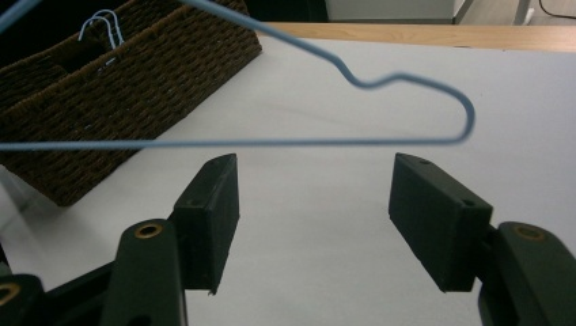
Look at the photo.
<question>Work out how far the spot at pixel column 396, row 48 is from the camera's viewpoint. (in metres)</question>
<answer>0.400 m</answer>
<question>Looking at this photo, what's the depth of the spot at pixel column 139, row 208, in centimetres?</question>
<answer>32.3 cm</answer>
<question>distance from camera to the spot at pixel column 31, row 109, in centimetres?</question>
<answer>30.5 cm</answer>
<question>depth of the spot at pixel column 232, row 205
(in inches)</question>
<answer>3.6 in</answer>
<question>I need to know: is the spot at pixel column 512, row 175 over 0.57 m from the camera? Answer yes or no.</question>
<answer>no</answer>
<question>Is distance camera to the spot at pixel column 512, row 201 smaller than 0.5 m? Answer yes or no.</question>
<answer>yes</answer>
